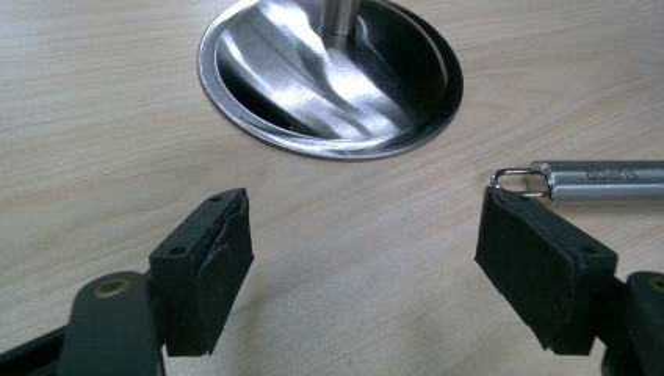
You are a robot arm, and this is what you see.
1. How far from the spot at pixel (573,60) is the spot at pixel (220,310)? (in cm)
26.2 centimetres
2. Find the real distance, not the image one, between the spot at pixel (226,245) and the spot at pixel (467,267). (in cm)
9.8 centimetres
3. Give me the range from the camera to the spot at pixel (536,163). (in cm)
15.5 centimetres
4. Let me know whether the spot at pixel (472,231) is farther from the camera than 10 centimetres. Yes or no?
Yes
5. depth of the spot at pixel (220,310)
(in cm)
7.6 centimetres
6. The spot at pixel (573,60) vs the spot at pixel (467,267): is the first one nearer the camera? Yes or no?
No
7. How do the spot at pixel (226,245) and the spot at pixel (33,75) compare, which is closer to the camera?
The spot at pixel (226,245)
